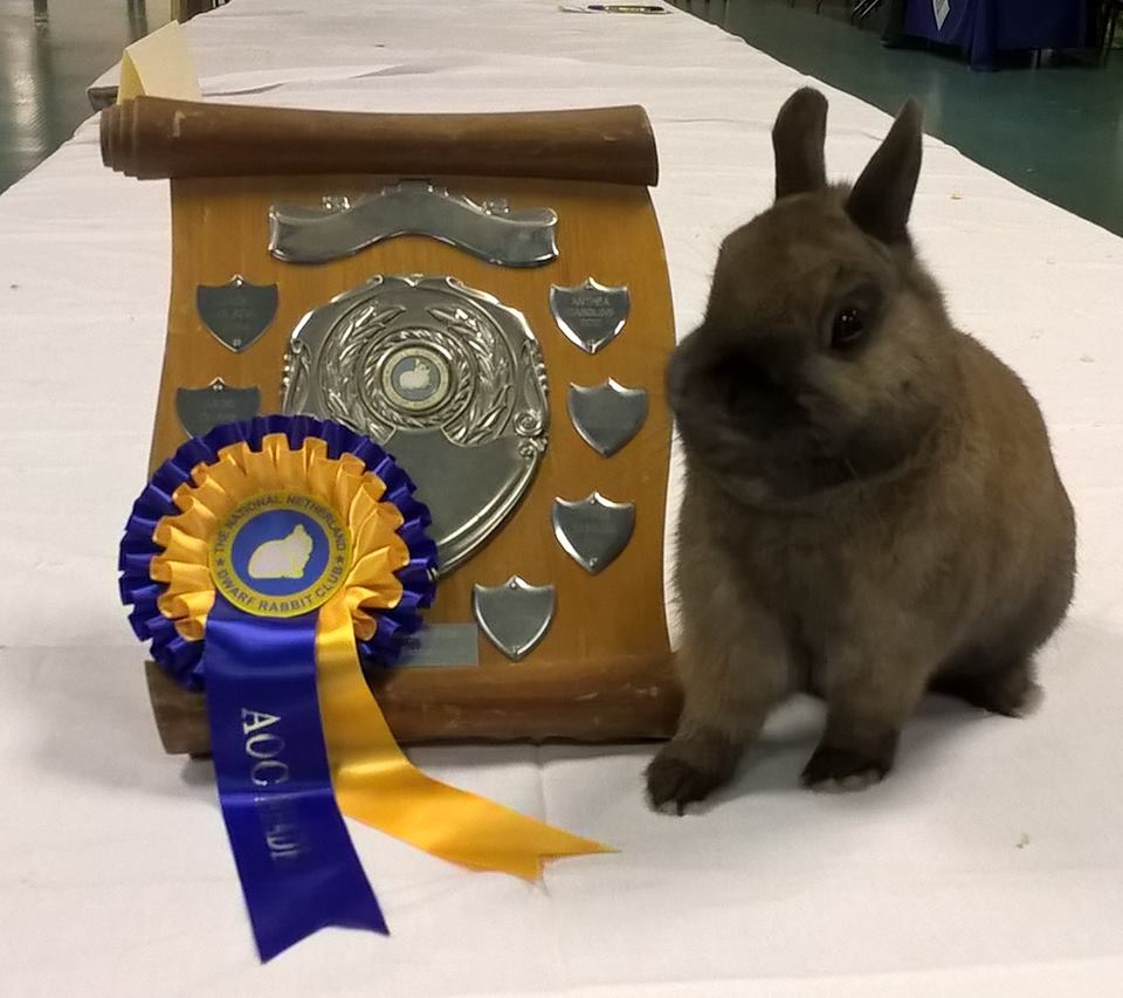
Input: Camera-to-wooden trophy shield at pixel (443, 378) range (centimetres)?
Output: ~76.1cm
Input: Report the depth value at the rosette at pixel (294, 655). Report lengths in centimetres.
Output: ~69.9cm
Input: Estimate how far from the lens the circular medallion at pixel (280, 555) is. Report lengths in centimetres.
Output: ~72.5cm
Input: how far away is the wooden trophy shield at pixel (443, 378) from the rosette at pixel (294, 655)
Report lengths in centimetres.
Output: ~12.6cm
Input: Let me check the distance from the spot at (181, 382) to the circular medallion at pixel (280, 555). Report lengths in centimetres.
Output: ~7.9cm
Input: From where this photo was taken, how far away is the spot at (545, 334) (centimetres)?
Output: ~76.9cm
